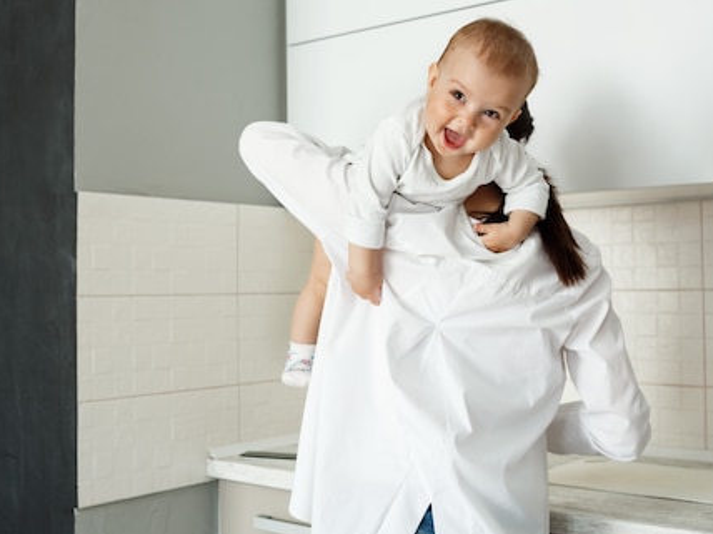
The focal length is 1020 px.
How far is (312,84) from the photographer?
90.4 inches

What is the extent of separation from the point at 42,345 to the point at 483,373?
3.02ft

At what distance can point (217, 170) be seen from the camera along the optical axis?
225cm

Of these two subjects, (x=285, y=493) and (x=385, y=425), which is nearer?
(x=385, y=425)

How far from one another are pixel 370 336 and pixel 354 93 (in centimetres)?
75

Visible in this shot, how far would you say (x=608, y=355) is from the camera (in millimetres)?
1632

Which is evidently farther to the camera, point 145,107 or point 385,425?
point 145,107

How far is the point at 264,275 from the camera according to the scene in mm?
2327

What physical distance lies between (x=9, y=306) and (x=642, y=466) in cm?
131

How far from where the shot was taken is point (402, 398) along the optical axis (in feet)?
5.03

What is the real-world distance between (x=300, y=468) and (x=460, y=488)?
325 mm

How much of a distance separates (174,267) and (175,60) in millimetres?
444

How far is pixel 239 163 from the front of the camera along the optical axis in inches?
90.5

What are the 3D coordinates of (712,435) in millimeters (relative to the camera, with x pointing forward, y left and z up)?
(2123, -728, -344)

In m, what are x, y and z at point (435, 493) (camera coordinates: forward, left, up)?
(1.51, -0.12, -0.33)

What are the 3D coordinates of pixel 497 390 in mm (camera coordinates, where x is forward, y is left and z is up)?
(1552, -212, -186)

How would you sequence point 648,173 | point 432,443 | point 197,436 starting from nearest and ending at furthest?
1. point 432,443
2. point 648,173
3. point 197,436

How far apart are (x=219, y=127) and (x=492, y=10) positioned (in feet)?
2.17

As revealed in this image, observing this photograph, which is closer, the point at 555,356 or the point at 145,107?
the point at 555,356

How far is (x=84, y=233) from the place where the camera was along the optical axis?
1938mm

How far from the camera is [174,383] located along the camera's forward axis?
6.90 ft

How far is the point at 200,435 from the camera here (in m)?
2.16

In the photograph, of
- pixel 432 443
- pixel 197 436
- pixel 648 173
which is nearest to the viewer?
pixel 432 443
